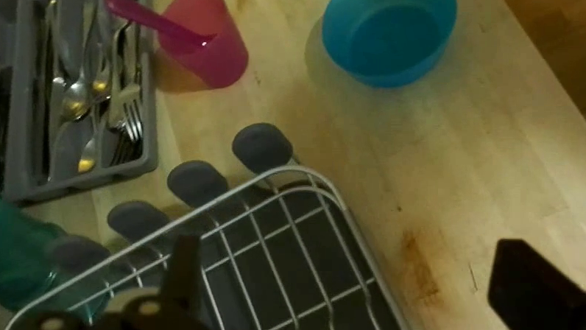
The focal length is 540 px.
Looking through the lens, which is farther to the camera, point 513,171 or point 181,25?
point 181,25

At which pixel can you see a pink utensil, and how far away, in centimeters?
(146, 17), 52.6 centimeters

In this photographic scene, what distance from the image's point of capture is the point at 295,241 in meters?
0.455

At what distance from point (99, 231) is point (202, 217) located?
17.6 cm

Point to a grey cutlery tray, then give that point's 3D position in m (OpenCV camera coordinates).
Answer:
(83, 183), at (-0.225, 0.019, 0.561)

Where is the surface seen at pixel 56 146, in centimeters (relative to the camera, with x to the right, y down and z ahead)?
(-26.7, -2.2, 58.9)

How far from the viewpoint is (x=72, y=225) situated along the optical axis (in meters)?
0.590

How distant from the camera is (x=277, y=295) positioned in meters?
0.443

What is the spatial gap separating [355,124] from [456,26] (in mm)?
130

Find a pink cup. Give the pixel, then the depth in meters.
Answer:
(219, 69), 0.562 meters

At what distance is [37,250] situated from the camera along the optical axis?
1.429 feet

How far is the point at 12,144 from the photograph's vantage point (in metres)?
0.611

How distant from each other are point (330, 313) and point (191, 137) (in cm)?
26.5

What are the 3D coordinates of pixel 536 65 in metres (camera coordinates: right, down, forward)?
(0.208, -0.085, 0.494)

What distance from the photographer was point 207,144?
576 mm

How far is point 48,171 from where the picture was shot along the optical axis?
1.997 ft

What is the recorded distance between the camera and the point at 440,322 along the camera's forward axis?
0.445m

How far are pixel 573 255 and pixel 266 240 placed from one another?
0.784ft

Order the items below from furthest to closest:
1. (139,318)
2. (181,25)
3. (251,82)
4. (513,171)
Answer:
(251,82) > (181,25) > (513,171) > (139,318)

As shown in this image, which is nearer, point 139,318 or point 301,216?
point 139,318
